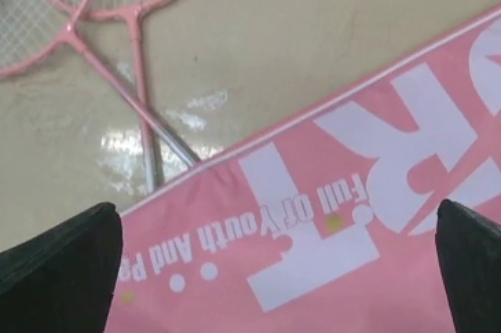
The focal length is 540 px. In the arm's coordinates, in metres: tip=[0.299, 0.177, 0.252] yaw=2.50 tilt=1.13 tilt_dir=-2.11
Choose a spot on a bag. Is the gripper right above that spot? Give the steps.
Bag: at (450, 168)
Where the gripper would land: (346, 252)
Error right in the picture ≈ 0.067 m
Error up in the picture ≈ 0.051 m
Picture right, in the arm's axes = (cos(yaw), sin(yaw)) = (cos(2.50), sin(2.50)) = (-0.801, 0.598)
Picture up, in the arm's axes = (-sin(yaw), cos(yaw)) = (-0.598, -0.801)
Move = error right × picture right + error up × picture up = 0.067 × (-0.801, 0.598) + 0.051 × (-0.598, -0.801) = (-0.084, -0.001) m
Goal = tip + move = (0.299, 0.177) + (-0.084, -0.001) = (0.215, 0.176) m
Length of the move = √((-0.084)² + (-0.001)²) = 0.084 m
Lined up (within 0.02 m)? 0.084 ≥ 0.02, so no
